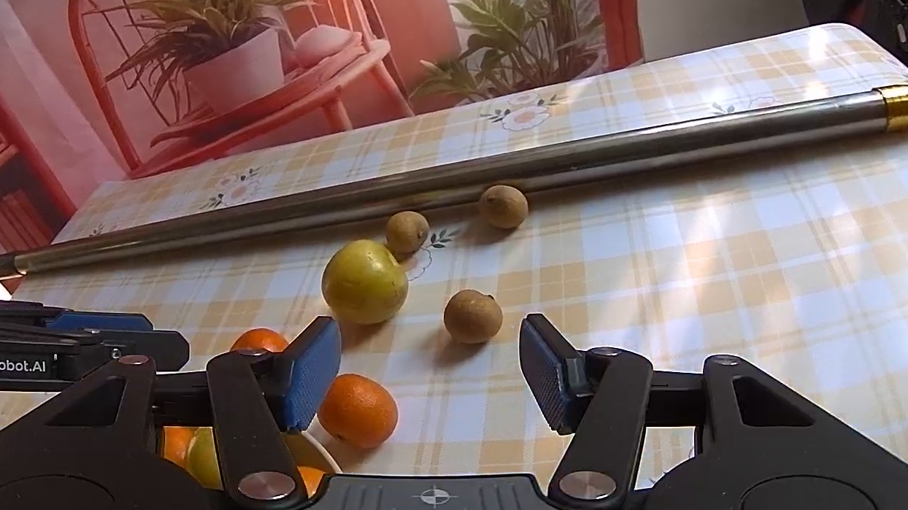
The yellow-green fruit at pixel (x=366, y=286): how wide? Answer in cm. 4.5cm
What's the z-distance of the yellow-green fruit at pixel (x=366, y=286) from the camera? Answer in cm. 28.1cm
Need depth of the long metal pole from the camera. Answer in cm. 32.6cm
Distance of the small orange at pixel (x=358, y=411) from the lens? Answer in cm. 22.5cm
